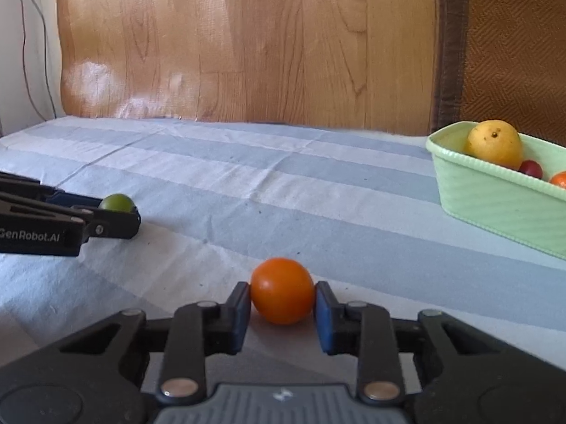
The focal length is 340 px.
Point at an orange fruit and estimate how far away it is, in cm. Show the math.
Position in the image: (282, 288)
Opposite edges: (282, 258), (282, 324)
Size in the image = 324 - 258 = 66 px
Real size ≈ 2.7 cm
Distance from the camera = focal length * real size / size in the image = 340 * 2.7 / 66 = 13.9 cm
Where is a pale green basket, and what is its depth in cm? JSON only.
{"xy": [559, 222], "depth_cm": 17.5}
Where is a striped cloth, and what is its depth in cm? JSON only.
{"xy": [225, 197], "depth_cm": 28.0}
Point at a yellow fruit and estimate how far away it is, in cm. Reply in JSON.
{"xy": [493, 141], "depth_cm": 27.3}
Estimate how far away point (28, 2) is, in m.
0.56
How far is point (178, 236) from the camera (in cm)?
23.0
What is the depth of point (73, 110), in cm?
65.5
